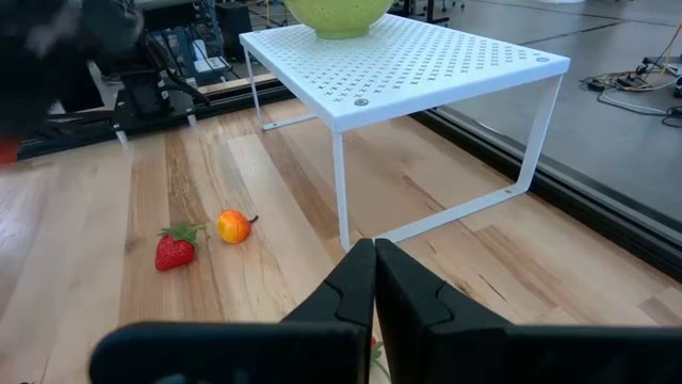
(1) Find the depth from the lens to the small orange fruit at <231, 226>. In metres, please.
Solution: about 0.325 metres
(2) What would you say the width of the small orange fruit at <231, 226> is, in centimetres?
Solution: about 3.2 centimetres
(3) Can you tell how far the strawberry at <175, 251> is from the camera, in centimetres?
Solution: about 30.2 centimetres
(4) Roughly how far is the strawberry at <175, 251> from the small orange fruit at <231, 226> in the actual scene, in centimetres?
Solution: about 5.2 centimetres
